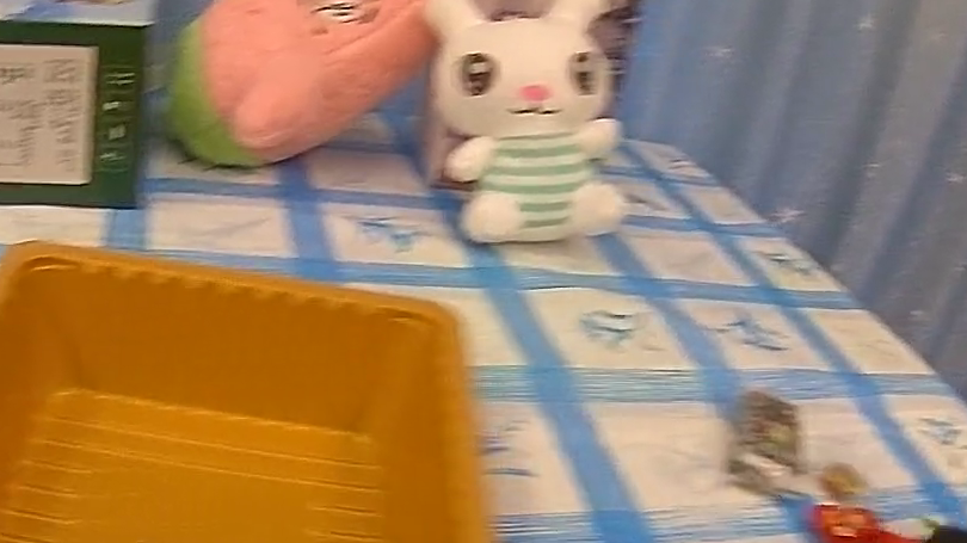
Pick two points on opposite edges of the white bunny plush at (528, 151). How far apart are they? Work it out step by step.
Actual size: about 15.8 cm
Endpoints: (517, 17), (536, 240)
Size in pixels = sqrt((536 - 517)^2 + (240 - 17)^2) = 224 px
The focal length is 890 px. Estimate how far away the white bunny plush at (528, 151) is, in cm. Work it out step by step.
Depth = focal length * actual size / size in pixels = 890 * 15.8 / 224 = 62.8 cm
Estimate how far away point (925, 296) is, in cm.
99.7
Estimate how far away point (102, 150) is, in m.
0.553
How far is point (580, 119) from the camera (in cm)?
59.1
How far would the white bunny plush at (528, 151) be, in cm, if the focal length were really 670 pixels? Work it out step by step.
Depth = focal length * actual size / size in pixels = 670 * 15.8 / 224 = 47.3 cm
